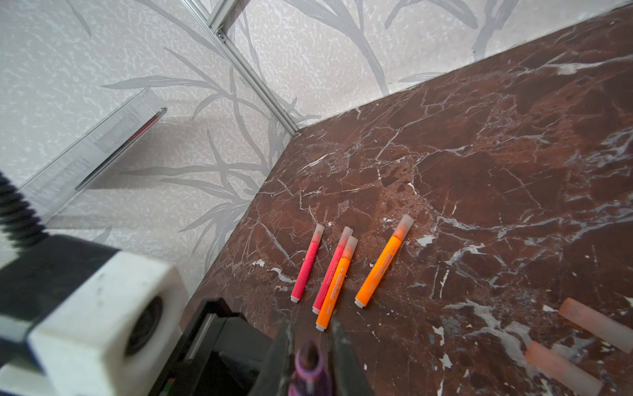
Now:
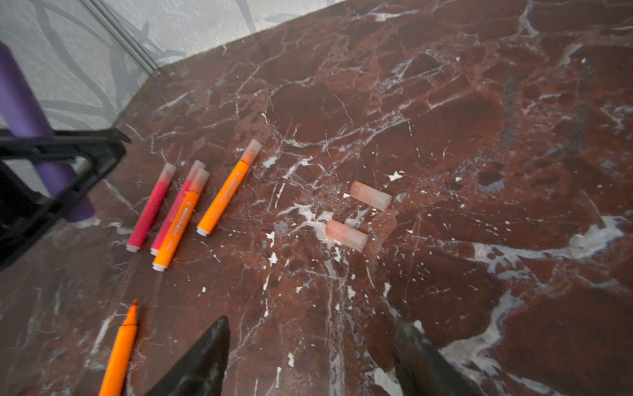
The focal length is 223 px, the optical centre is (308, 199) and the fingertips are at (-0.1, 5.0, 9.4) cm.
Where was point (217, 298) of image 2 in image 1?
[381, 383]
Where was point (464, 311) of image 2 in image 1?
out of view
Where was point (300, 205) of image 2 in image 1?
[476, 304]
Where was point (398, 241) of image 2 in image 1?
out of view
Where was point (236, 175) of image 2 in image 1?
[391, 250]
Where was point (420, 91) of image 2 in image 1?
out of view
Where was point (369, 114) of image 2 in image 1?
[570, 200]
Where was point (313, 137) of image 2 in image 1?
[482, 220]
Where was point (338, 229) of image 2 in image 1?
[549, 358]
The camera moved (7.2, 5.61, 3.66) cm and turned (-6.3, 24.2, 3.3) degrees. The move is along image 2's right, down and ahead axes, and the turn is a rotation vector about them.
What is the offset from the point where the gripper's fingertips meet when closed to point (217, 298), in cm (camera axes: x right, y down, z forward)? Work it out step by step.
Same point in image 1: (381, 383)
Lens distortion: small
Without the rotation = (381, 383) rotated by (6.3, -24.2, -3.3) degrees = (291, 336)
Disparity in x = 291 - 217 = 74 px
Pixels from centre = 291 - 308 = -17 px
Depth = (focal length * move right - pixels from centre * move ahead) / disparity = (223 * 7.2 - (-17) * 3.66) / 74 = (1605.6 - (-62.22)) / 74 = 1667.82 / 74 = 22.5 cm
Right of the camera ~ -9.2 cm
Down from the camera ~ 9.3 cm
Offset = (right, down, depth) - fingertips = (-9.2, 9.3, 22.5) - (-0.1, 5.0, 9.4) = (-9.1, 4.3, 13.1) cm
Between the fingers? no
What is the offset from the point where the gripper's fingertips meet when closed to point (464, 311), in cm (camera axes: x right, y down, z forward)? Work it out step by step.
Same point in image 1: out of view, so can't triangulate
Depth ~ 15.2 cm
Right of the camera ~ 10.7 cm
Down from the camera ~ 7.1 cm
Offset = (right, down, depth) - fingertips = (10.7, 7.1, 15.2) - (-0.1, 5.0, 9.4) = (10.8, 2.1, 5.8) cm
Between the fingers? no
